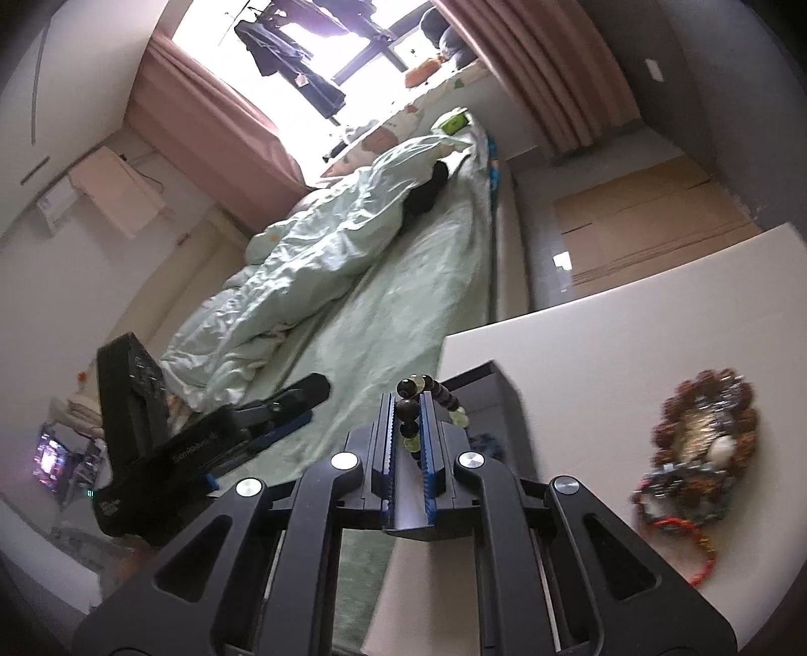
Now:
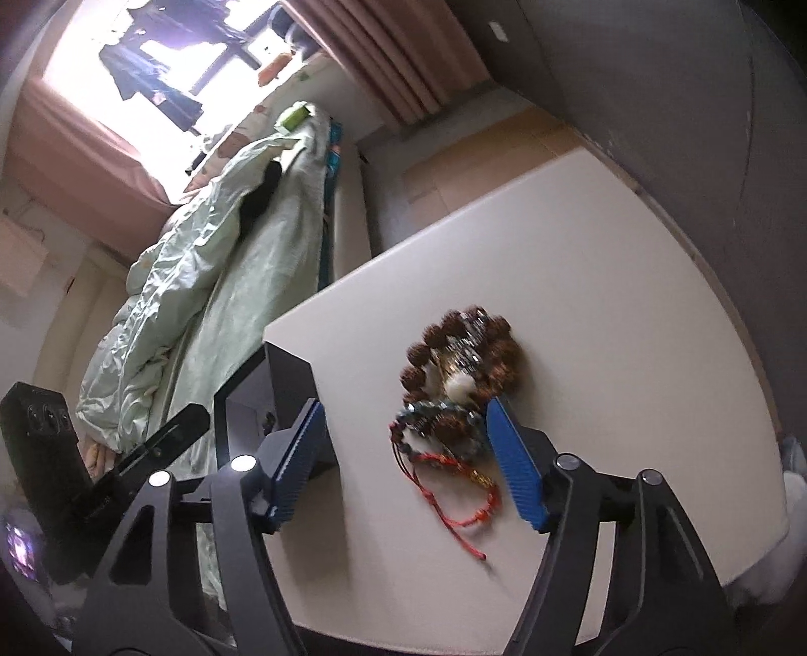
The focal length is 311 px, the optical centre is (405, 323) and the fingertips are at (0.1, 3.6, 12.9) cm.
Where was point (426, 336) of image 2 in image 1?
[683, 392]
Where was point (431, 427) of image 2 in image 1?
[681, 489]
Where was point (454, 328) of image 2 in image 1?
[708, 388]
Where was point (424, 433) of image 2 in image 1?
[667, 494]
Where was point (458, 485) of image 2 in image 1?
[681, 549]
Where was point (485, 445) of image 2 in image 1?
[723, 511]
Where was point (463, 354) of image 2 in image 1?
[715, 416]
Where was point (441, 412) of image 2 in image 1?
[699, 475]
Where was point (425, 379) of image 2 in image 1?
[674, 437]
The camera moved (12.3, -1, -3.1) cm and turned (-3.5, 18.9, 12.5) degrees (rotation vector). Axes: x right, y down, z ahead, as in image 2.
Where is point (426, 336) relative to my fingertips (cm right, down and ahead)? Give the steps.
Same point in image 1: (683, 392)
Lens distortion: too large to triangulate
Estimated depth ≈ 23.3 cm
Right of the camera = (x - centre x) · depth / focal length = (426 - 405) · 23.3 / 311 = 1.6 cm
Down from the camera = (y - centre y) · depth / focal length = (336 - 323) · 23.3 / 311 = 1.0 cm
Offset = (right, down, depth) - fingertips = (1.6, 1.0, 23.3) - (0.1, 3.6, 12.9) = (1.5, -2.6, 10.4) cm
Between the fingers? no
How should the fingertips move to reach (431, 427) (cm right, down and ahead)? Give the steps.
Same point in image 1: (681, 489)
Lens distortion: too large to triangulate
Estimated depth ≈ 19.8 cm
Right of the camera ≈ 1.8 cm
Down from the camera ≈ 6.9 cm
Offset = (right, down, depth) - fingertips = (1.8, 6.9, 19.8) - (0.1, 3.6, 12.9) = (1.7, 3.3, 6.9) cm
Between the fingers? no
